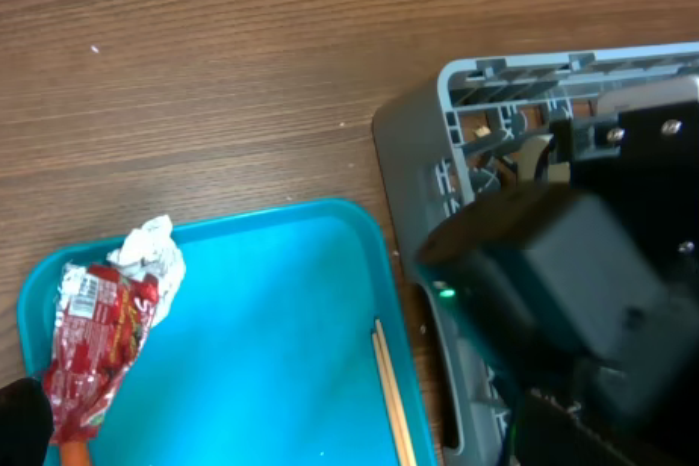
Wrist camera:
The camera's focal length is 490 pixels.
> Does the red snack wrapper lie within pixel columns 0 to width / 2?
yes
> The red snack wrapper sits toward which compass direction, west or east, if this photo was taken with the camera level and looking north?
west
